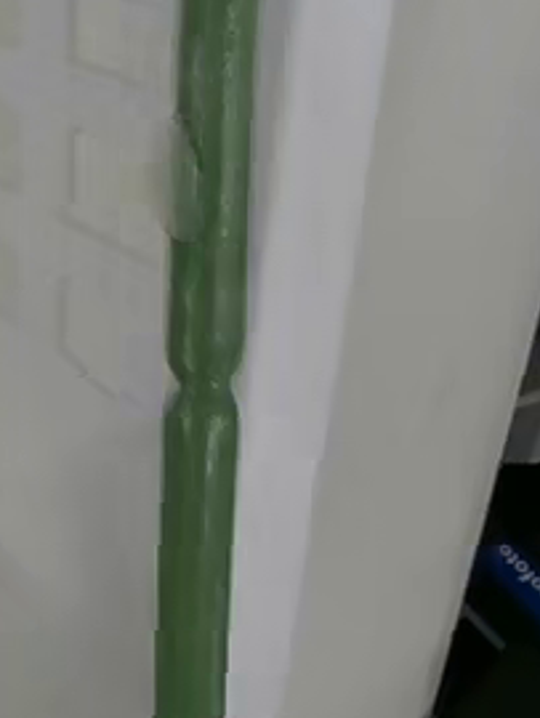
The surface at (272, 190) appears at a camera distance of 135 mm.
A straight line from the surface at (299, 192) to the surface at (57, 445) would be 86 mm long.
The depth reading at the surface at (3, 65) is 188 mm.
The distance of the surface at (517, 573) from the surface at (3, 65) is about 285 mm.
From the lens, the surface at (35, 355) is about 202 mm away.
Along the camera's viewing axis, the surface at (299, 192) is 137 mm out.
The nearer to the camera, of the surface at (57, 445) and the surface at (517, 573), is the surface at (57, 445).
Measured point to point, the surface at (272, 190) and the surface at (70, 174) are 59 mm apart.
